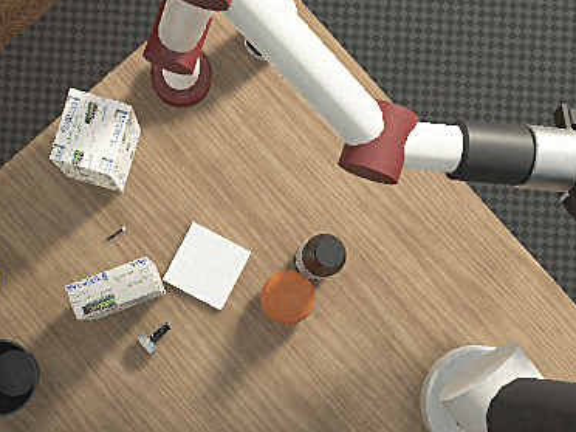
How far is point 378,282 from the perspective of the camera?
3.803 ft

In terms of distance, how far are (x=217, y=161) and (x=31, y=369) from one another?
33.3 cm

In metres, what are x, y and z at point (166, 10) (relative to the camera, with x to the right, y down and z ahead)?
(-0.110, -0.187, 0.872)

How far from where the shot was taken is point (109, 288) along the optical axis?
0.955 metres

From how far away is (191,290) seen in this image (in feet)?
3.708

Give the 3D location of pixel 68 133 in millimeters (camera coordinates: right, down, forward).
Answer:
(-231, -87, 1002)

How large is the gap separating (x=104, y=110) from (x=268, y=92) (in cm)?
23.9

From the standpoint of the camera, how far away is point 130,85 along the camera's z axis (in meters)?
1.158

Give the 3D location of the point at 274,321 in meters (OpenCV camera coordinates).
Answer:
(-0.015, 0.123, 1.118)

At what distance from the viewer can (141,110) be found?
1.156 meters

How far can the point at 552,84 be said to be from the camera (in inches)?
72.88

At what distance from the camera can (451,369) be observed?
1.121 metres

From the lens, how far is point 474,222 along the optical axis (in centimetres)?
117.6

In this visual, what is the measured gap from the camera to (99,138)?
1.004m
